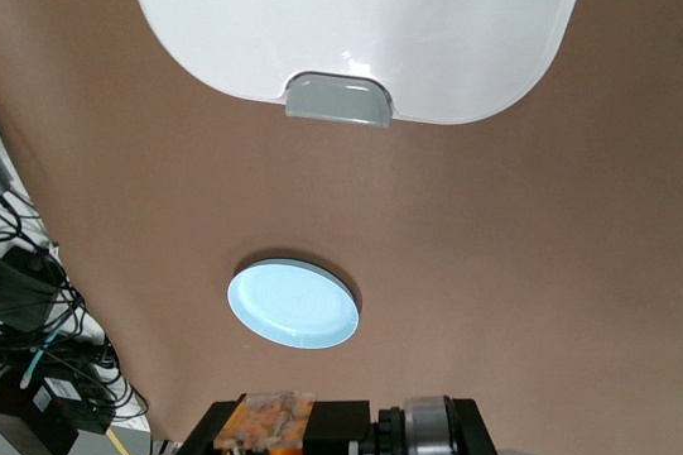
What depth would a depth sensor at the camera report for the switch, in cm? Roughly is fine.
30
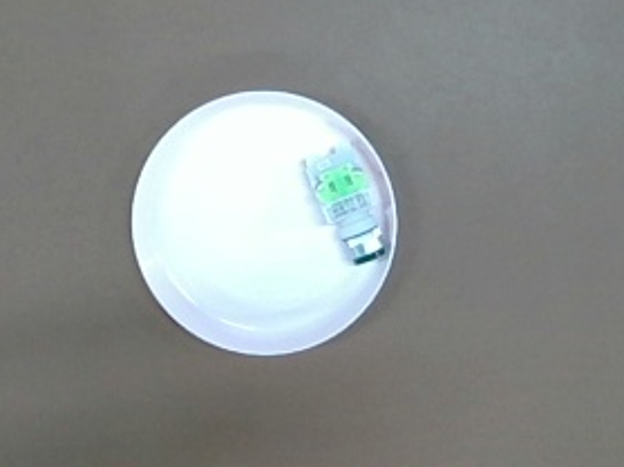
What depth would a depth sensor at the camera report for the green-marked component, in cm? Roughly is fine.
59
